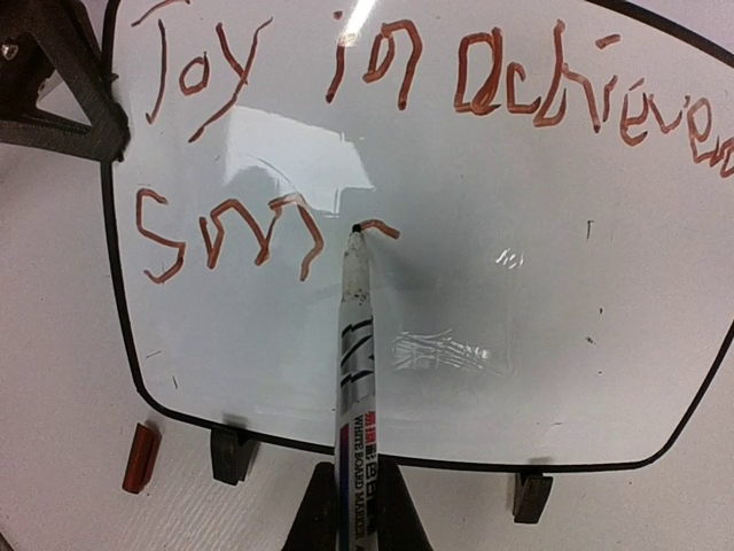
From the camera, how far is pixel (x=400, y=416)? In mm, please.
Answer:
roughly 166mm
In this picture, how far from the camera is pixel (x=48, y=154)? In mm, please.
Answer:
roughly 321mm
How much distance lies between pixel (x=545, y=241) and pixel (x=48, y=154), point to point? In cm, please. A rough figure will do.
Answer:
roughly 46cm
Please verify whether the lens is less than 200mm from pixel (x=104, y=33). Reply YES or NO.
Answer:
YES
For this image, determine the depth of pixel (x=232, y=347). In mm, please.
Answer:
roughly 161mm
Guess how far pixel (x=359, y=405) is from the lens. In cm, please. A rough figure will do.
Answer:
roughly 9cm
